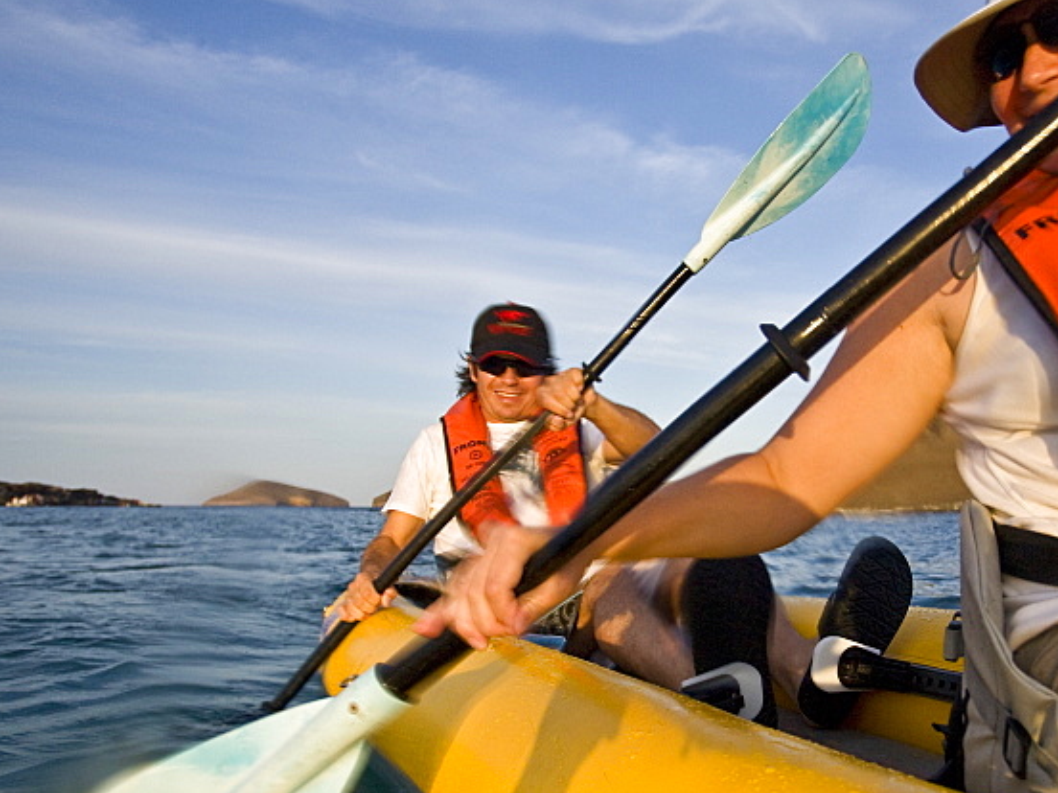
Need depth of the man wearing black cap at (552, 497) from the camera. (in cm) Reply in plain English. Answer: Maybe 299.9 cm.
Need depth of pixel (756, 529) from the camera. (in cm) Reply in plain English. Answer: Maybe 115.5 cm.
Need depth of pixel (951, 307) from the camera. (in cm) Reply in plain English. Answer: Maybe 115.8 cm.
Need depth of pixel (922, 336) from the camera. (in cm) Reply in plain English. Answer: Maybe 117.5 cm.
Need depth of pixel (813, 135) from the camera. (in cm) Reply in plain English. Answer: Maybe 181.6 cm.
